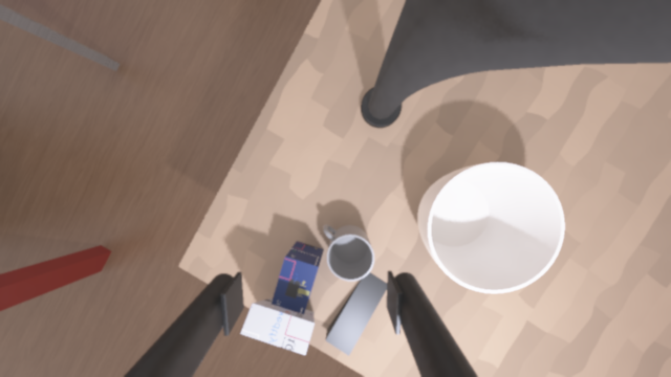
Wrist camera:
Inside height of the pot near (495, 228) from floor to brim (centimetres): 14.9
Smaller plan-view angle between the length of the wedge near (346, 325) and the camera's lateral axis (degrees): 57
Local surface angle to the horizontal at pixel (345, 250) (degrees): 0
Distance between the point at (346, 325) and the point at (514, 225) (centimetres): 41.9
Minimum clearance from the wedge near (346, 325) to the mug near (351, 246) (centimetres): 2.7
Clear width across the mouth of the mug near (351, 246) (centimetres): 8.8
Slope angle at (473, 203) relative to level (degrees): 0
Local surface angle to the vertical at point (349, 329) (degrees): 78
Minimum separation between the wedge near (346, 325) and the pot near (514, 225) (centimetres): 13.6
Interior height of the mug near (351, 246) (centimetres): 8.8
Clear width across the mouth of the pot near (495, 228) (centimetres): 21.1
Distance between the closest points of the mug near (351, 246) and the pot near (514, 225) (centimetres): 9.7
